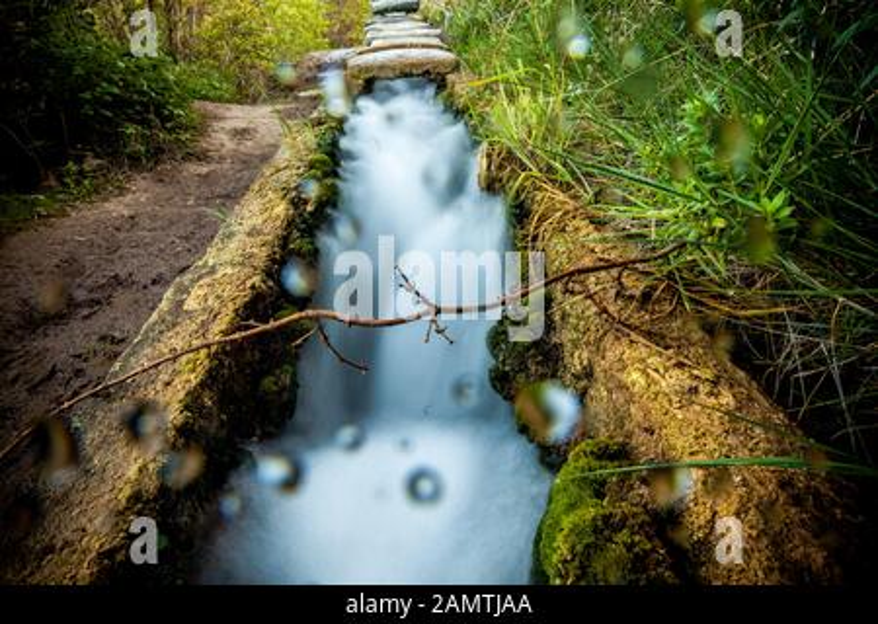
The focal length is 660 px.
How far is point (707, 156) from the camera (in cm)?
137.1
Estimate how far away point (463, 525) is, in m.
1.625
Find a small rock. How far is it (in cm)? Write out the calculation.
Position in the image: (402, 63)
Edges: (348, 67), (457, 61)
Apparent span = sqrt((457 - 348)**2 + (67 - 61)**2) = 109 px
Physical span ~ 58.0 cm
Depth = focal length * physical span / apparent span = 660 * 58.0 / 109 = 351.2 cm
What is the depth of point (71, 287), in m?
2.051
